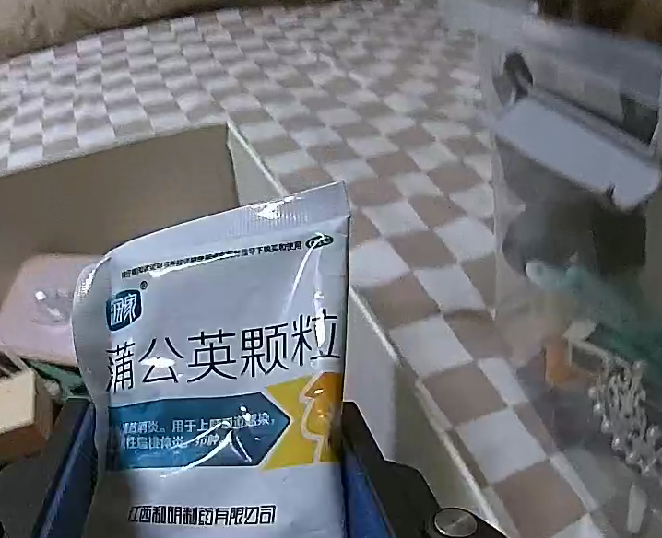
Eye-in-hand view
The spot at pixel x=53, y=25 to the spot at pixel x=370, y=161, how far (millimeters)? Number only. 647
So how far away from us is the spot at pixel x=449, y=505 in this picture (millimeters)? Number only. 131
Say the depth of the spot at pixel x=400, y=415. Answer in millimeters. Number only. 155
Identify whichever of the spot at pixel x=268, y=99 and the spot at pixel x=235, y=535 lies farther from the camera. spot at pixel x=268, y=99
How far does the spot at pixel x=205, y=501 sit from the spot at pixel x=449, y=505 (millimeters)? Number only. 64
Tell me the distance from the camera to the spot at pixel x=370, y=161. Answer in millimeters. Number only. 483
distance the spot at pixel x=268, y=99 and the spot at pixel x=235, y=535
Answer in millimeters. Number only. 553
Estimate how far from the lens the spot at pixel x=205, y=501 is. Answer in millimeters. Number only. 98
